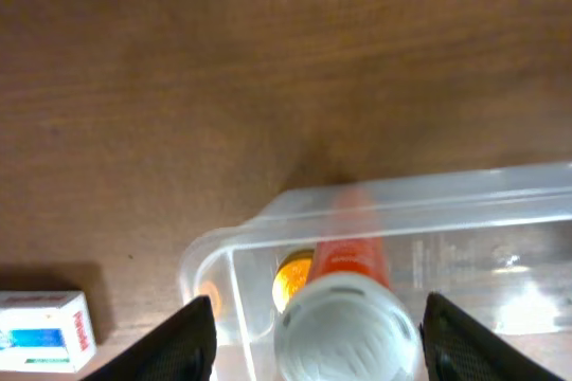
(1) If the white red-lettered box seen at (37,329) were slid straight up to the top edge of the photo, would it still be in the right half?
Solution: No
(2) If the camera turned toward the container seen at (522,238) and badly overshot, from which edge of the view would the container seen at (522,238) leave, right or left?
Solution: Left
